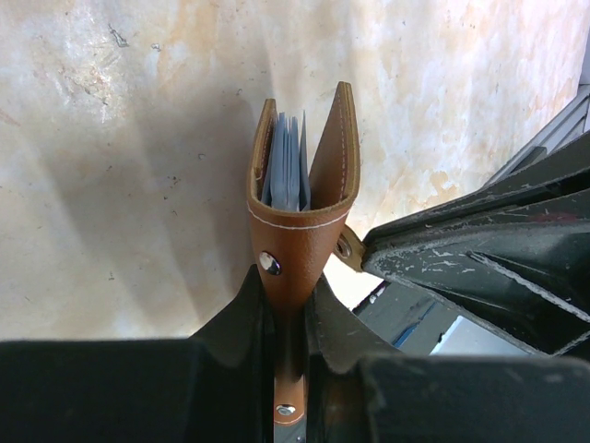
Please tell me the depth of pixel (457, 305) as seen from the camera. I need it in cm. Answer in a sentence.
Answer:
Pixel (457, 305) sits 14.7cm from the camera.
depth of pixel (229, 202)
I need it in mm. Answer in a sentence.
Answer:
The camera sees pixel (229, 202) at a depth of 162mm.
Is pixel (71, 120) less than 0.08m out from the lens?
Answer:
Nope
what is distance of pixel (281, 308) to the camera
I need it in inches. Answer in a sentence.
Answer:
The range from the camera to pixel (281, 308) is 4.2in.
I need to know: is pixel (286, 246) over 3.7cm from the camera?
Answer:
Yep
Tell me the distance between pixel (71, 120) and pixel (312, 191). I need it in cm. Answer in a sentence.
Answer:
The segment joining pixel (71, 120) and pixel (312, 191) has a length of 7.3cm.
